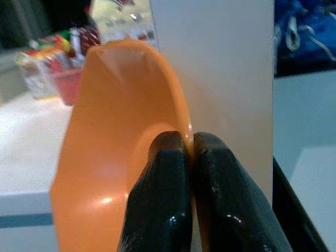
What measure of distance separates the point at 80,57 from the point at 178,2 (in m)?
0.54

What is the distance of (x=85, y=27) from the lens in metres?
0.64

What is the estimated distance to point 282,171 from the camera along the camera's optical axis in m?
0.35

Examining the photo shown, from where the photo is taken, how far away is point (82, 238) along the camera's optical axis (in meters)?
0.22

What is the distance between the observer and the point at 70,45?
0.65 meters

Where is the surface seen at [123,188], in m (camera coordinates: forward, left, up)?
(0.228, 0.040, -0.056)

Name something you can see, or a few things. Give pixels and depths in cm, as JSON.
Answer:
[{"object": "orange bowl", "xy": [117, 179], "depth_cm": 23.0}]

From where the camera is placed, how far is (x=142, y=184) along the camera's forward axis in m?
0.07

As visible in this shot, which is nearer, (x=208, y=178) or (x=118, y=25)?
(x=208, y=178)

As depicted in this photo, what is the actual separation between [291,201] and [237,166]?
27.9 cm

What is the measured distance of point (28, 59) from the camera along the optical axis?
0.67 metres

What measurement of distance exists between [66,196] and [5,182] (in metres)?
0.14

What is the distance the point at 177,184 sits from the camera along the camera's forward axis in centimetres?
6.4

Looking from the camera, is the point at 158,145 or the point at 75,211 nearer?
the point at 158,145

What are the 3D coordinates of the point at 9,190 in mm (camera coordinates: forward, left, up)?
(298, 188, -76)

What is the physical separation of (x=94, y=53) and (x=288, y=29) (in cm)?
76.3

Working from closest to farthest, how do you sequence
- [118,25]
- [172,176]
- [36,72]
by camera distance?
[172,176], [118,25], [36,72]

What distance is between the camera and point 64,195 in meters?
0.23
